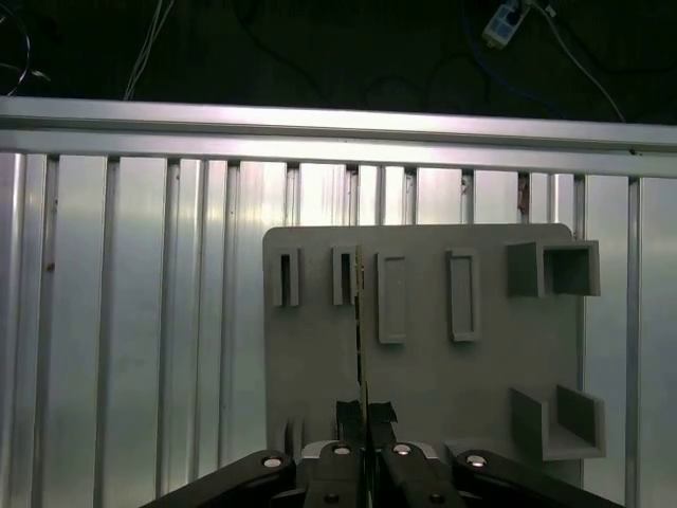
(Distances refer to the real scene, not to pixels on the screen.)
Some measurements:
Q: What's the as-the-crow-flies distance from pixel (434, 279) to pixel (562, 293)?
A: I get 0.085 m.
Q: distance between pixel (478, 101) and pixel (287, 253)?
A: Around 1.081 m.
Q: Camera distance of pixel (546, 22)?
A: 1.165 m from the camera.
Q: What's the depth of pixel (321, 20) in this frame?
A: I'd estimate 1.135 m.
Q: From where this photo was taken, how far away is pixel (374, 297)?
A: The depth is 0.269 m.
